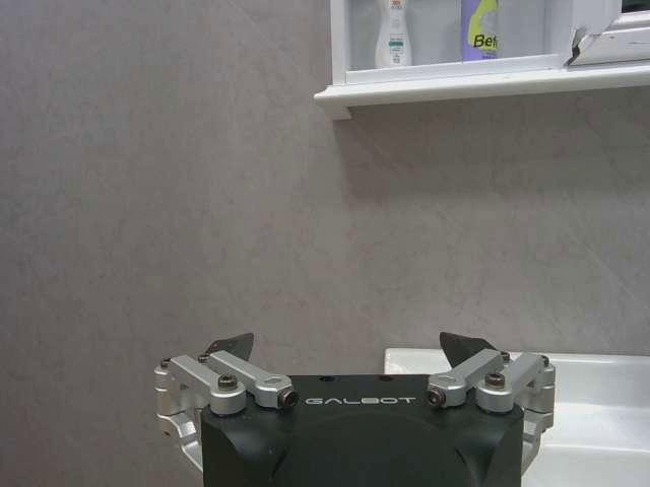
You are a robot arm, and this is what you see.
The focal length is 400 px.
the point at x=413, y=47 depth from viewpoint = 23 inches
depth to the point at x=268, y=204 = 26 inches
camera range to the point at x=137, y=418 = 30 inches
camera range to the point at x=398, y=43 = 20 inches
